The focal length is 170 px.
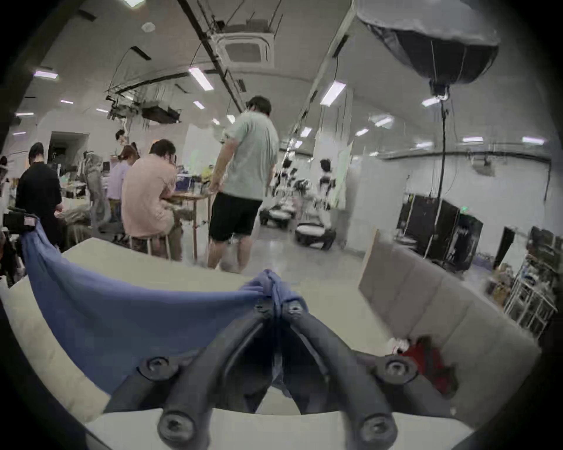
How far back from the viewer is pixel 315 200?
2.814m

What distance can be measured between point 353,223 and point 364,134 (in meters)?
5.142

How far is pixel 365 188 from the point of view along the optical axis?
2.629 metres

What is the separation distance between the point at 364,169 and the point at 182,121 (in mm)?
7135

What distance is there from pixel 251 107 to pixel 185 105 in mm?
6788

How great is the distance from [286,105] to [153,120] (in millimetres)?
5527

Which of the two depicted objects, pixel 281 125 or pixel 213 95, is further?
pixel 281 125

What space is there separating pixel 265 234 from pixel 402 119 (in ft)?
23.938

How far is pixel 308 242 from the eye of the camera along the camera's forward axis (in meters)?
2.788

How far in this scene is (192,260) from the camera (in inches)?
71.69

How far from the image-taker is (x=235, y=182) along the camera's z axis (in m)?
1.184

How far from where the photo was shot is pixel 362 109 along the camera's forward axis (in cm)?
498.8

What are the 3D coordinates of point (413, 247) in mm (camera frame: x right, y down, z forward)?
(2926, 493, 2955)

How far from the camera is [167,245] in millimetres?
1343

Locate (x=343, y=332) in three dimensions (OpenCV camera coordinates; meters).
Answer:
(0.255, 0.442, 0.563)

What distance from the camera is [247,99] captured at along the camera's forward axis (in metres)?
5.732

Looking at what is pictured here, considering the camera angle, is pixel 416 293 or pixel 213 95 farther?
pixel 213 95

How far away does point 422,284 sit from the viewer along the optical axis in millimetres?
465

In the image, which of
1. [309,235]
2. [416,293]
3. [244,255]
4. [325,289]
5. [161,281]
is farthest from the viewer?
[309,235]

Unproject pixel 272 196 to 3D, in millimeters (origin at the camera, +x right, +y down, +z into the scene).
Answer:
(-200, -660, 3774)

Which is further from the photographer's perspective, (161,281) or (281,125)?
(281,125)

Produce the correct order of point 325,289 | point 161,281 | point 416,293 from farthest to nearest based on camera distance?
point 325,289
point 161,281
point 416,293

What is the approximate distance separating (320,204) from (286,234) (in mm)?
972
